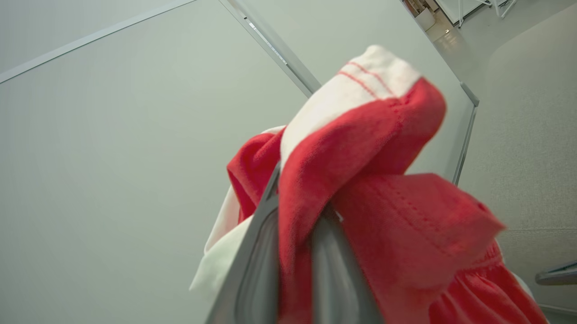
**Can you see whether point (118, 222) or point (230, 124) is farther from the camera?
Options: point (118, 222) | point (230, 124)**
point (230, 124)

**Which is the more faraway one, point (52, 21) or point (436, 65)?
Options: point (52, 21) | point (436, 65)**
point (436, 65)

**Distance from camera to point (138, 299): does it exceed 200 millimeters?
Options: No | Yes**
Yes

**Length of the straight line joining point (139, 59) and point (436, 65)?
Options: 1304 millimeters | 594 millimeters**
1304 millimeters

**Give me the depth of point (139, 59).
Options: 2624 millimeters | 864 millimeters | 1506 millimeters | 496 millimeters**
496 millimeters

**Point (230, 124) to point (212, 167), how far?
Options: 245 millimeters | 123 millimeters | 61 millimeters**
123 millimeters

